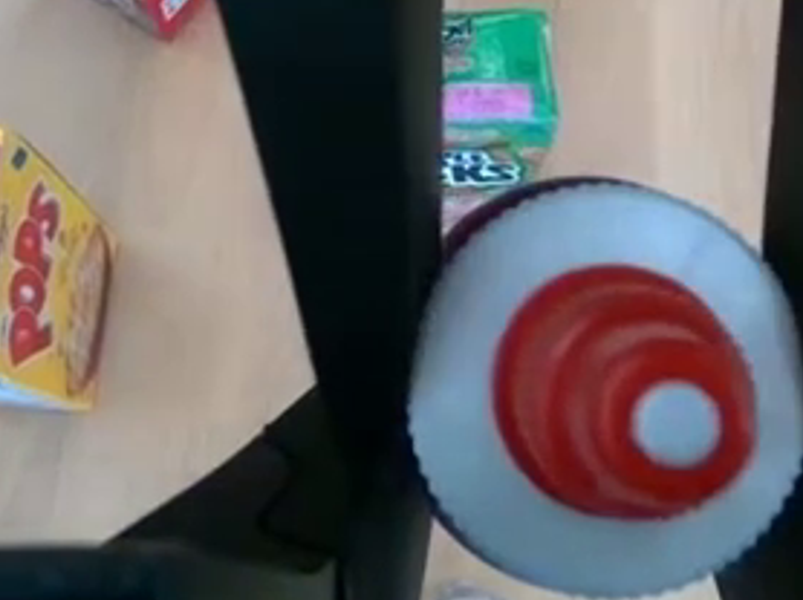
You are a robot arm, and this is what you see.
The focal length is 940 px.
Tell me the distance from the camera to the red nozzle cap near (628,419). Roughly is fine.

I'd say 5 cm.

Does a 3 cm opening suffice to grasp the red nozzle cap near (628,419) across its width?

yes

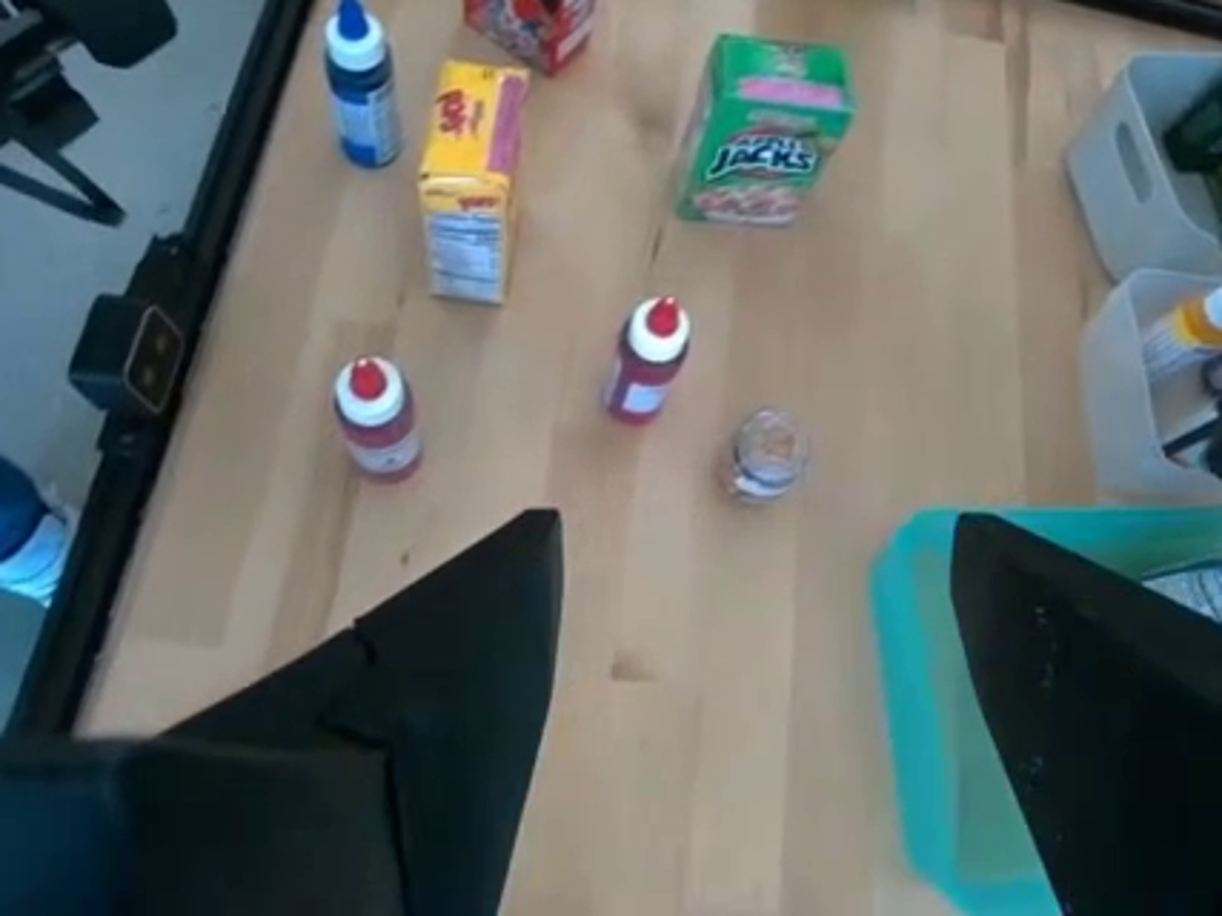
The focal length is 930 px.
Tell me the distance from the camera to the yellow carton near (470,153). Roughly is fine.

I'd say 42 cm.

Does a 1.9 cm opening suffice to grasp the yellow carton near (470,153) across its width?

no

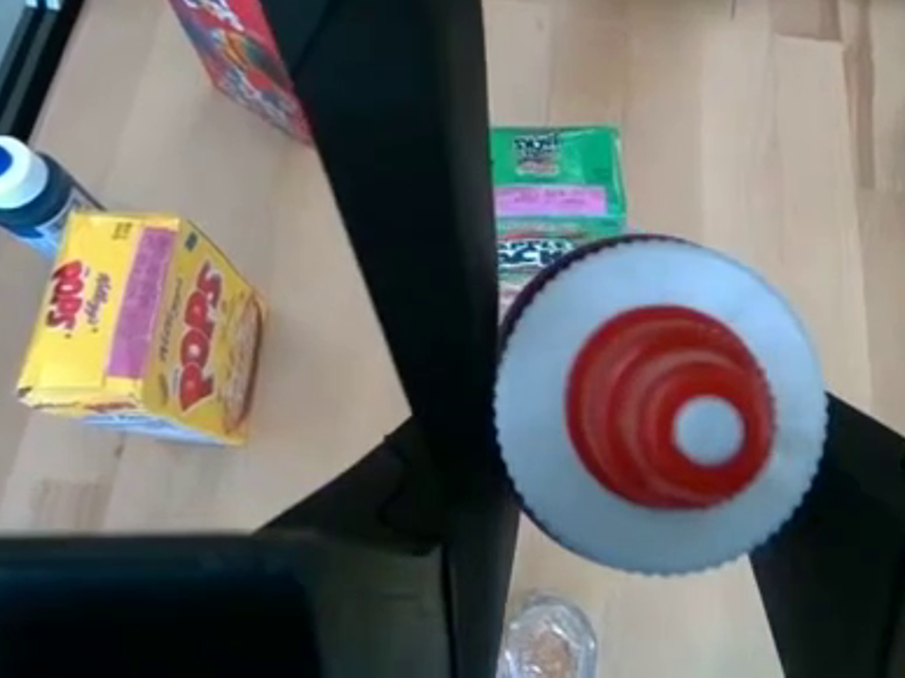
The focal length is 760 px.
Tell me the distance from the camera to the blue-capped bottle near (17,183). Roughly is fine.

I'd say 31 cm.

